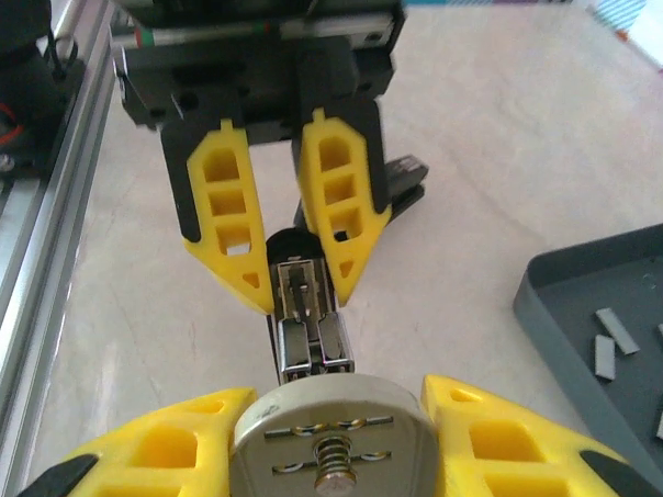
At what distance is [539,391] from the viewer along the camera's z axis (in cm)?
30.0

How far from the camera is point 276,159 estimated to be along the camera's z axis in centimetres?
42.8

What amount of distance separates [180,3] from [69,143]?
394 millimetres

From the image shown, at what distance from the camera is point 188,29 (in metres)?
0.129

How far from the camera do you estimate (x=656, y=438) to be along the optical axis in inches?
10.88

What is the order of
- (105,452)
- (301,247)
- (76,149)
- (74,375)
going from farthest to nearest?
(76,149) > (74,375) > (301,247) > (105,452)

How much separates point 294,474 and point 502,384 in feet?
0.873

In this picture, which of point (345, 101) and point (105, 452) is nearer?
point (105, 452)

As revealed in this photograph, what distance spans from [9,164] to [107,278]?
16.4cm

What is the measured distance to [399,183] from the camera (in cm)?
36.7

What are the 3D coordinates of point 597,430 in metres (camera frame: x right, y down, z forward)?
(0.170, 0.116, 0.274)

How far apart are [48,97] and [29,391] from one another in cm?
29.4

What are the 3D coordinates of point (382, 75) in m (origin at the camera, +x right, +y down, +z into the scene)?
(0.020, -0.068, 0.168)

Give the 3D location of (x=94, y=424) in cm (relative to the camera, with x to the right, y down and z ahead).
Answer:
(-14.9, 11.1, 26.9)

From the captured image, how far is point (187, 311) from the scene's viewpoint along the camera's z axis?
32.0 centimetres

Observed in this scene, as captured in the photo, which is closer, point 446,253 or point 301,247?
point 301,247

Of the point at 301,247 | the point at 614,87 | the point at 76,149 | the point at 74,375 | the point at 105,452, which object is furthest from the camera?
the point at 614,87

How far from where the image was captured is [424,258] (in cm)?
36.4

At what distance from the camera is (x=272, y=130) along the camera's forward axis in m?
0.181

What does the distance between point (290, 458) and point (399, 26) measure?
14.0 cm

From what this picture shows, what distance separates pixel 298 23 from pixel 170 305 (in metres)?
0.243

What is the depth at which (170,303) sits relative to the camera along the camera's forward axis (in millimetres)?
323

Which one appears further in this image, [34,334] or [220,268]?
[34,334]
